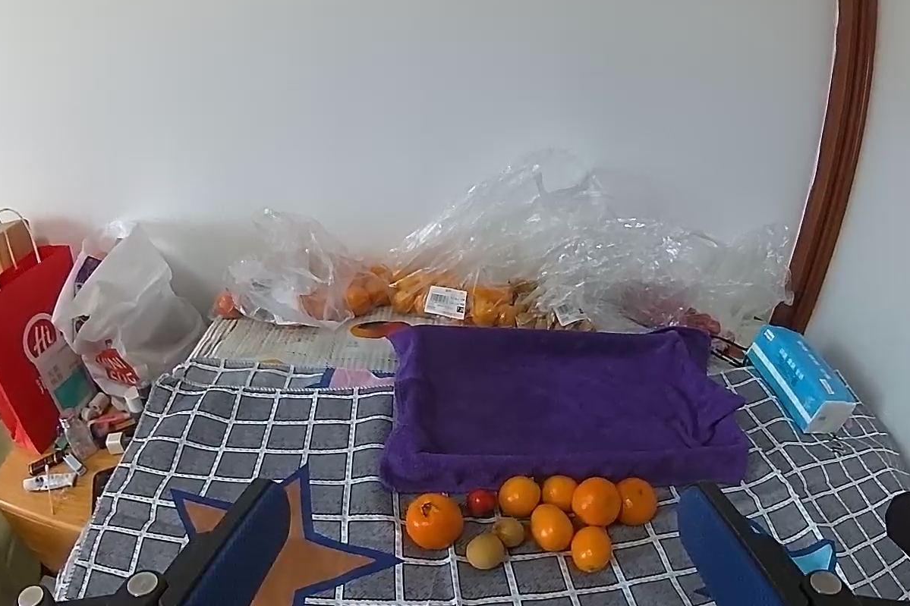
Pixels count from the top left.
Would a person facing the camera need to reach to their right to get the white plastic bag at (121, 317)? yes
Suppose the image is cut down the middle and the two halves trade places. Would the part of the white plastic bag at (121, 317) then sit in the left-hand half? no
